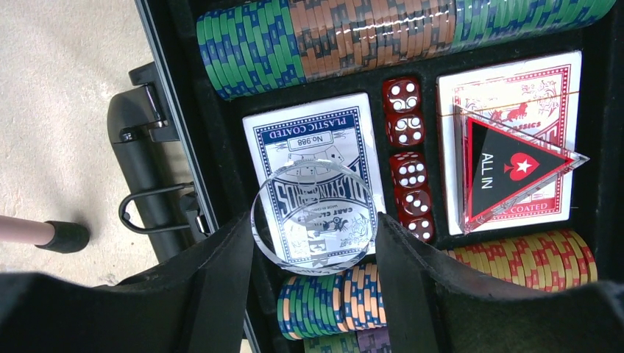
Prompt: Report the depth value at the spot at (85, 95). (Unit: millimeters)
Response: 187 mm

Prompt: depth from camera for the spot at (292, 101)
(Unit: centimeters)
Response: 16.4 cm

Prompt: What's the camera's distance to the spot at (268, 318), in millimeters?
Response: 188 mm

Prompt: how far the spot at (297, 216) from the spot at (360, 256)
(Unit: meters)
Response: 0.041 m

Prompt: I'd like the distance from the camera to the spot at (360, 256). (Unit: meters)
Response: 0.173 m

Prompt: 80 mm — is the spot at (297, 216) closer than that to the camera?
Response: no

